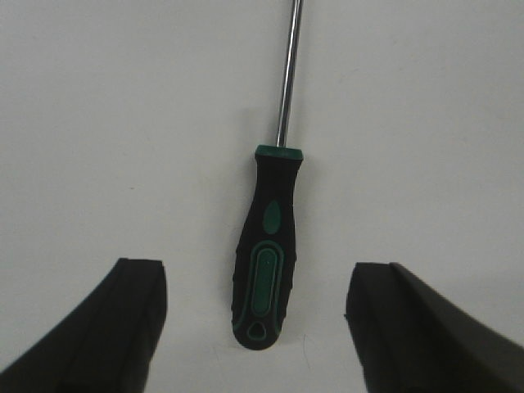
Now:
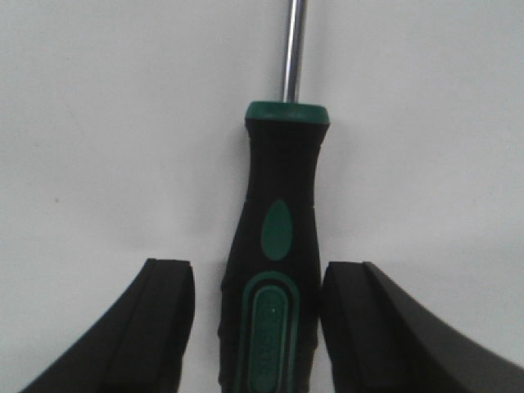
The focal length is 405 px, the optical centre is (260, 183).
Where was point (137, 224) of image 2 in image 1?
[182, 208]
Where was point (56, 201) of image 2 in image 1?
[133, 189]
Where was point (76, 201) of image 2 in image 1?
[145, 191]
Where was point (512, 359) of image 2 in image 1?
hidden
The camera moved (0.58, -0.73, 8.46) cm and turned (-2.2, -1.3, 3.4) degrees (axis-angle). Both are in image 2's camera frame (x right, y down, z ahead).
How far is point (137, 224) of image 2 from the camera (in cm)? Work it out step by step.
Same point in image 1: (182, 208)
Lens distortion: small
Corrected for the turn = (182, 208) rotated by (2.2, 1.3, -3.4) degrees = (193, 197)
Disparity in x = 193 - 137 = 56 px
Pixels from centre = 193 - 260 = -67 px
Depth = (focal length * move right - pixels from centre * move ahead) / disparity = (405 * 0.58 - (-67) * 8.46) / 56 = (234.9 - (-566.82)) / 56 = 801.72 / 56 = 14.3 cm
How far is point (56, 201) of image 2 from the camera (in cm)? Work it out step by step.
Same point in image 1: (133, 189)
Lens distortion: small
Corrected for the turn = (133, 189) rotated by (2.2, 1.3, -3.4) degrees = (143, 181)
Disparity in x = 143 - 56 = 87 px
Pixels from centre = 143 - 260 = -117 px
Depth = (focal length * move right - pixels from centre * move ahead) / disparity = (405 * 0.58 - (-117) * 8.46) / 87 = (234.9 - (-989.82)) / 87 = 1224.72 / 87 = 14.1 cm
